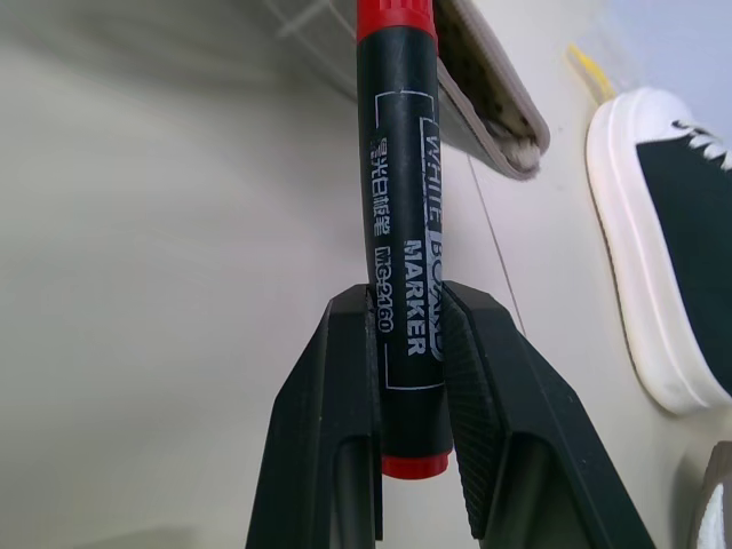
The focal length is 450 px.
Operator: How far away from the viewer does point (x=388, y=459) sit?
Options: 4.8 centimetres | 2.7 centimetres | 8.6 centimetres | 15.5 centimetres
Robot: 8.6 centimetres
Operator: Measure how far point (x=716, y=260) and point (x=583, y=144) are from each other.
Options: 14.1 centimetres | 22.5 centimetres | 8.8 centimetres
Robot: 14.1 centimetres
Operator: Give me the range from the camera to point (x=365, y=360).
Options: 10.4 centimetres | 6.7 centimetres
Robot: 6.7 centimetres
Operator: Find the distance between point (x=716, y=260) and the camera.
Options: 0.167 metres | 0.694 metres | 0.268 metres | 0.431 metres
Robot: 0.268 metres
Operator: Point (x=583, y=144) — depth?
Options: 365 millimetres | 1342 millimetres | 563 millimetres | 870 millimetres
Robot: 365 millimetres
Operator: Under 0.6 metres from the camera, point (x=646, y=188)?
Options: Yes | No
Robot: Yes
